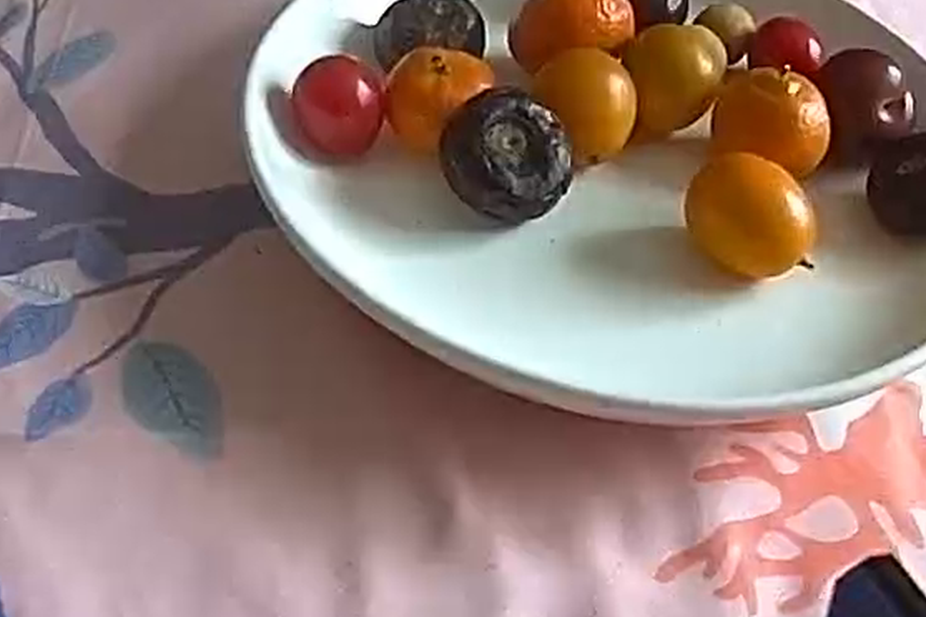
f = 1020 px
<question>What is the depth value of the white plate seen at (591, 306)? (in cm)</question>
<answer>29.4</answer>
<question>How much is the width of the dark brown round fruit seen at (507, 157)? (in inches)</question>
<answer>1.6</answer>
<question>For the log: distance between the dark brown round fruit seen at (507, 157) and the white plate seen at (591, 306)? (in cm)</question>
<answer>5.1</answer>
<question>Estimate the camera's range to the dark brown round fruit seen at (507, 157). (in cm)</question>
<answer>30.4</answer>
